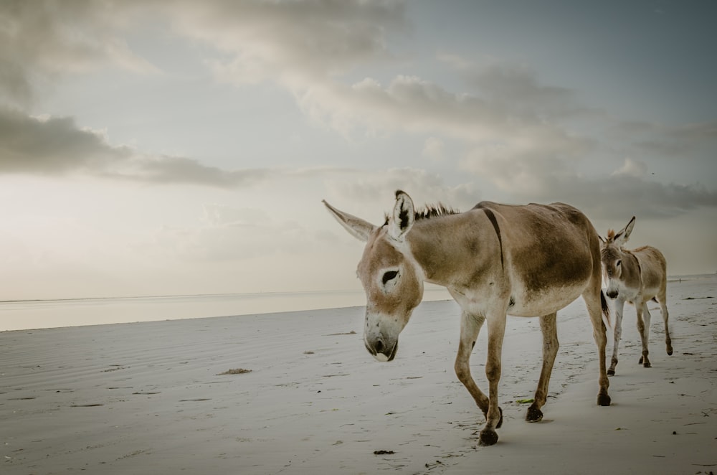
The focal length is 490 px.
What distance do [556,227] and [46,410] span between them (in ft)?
21.3

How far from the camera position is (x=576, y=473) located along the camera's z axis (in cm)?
322

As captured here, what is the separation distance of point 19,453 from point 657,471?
522 cm

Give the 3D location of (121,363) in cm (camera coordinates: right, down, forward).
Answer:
(-458, 243, 942)

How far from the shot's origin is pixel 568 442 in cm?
394

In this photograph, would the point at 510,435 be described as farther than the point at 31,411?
No

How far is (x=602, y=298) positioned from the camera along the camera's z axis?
23.7 feet

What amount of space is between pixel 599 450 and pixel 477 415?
140 centimetres

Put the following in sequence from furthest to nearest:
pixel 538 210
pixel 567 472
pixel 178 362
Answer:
pixel 178 362
pixel 538 210
pixel 567 472

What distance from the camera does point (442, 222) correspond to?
178 inches

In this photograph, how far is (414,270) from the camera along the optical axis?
13.5 ft

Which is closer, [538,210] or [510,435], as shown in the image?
[510,435]

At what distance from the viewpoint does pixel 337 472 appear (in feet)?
11.4

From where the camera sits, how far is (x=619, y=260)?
9047 mm

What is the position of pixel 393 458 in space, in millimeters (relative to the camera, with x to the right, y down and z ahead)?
(262, 1669, 3678)

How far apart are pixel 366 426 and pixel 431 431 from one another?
0.64m

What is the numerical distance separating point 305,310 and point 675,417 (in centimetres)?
2168

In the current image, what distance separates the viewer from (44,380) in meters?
8.07

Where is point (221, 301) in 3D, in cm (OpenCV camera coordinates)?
(-1282, 599, 4553)

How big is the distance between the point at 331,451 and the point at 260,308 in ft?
86.5

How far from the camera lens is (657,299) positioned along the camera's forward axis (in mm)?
10188

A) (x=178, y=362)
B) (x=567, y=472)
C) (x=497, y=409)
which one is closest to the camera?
(x=567, y=472)

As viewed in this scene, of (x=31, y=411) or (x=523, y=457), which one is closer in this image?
(x=523, y=457)
